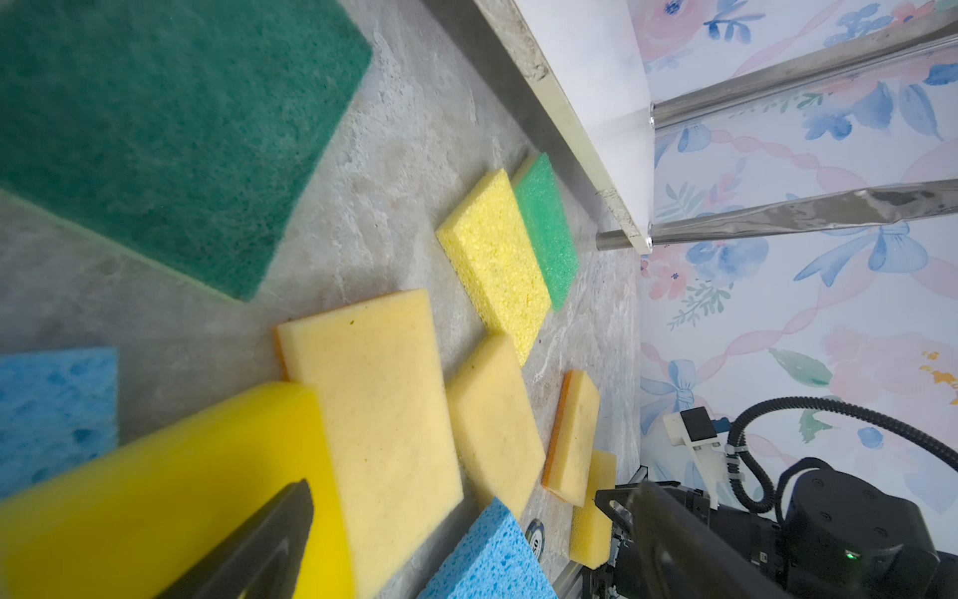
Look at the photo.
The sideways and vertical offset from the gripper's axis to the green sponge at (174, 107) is 8.2 centimetres left and 9.3 centimetres up.
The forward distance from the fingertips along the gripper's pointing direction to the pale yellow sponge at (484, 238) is 15.6 centimetres.
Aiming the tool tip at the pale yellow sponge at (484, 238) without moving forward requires 1.1 centimetres right and 2.6 centimetres up.
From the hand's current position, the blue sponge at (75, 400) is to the left.
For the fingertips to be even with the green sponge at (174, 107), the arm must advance 4.8 centimetres.
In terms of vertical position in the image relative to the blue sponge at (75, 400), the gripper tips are further down.
